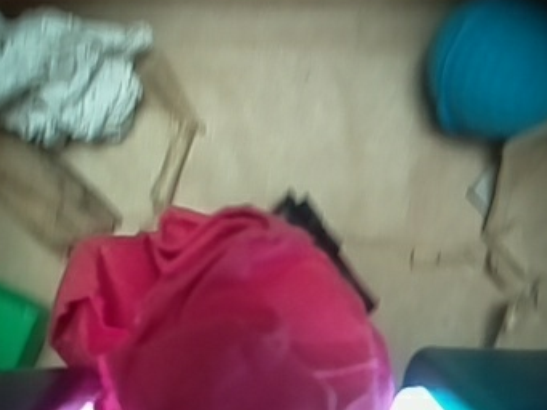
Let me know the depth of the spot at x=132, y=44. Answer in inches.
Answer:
Around 5.7 in.
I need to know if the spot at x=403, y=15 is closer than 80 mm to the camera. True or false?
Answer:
False
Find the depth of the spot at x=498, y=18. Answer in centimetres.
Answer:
The spot at x=498, y=18 sits about 14.6 cm away.
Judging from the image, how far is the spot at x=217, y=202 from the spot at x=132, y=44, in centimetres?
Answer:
Approximately 5.5 cm.
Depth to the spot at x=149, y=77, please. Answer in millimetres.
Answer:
164 mm, roughly.
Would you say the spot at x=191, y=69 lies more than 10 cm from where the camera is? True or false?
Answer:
True
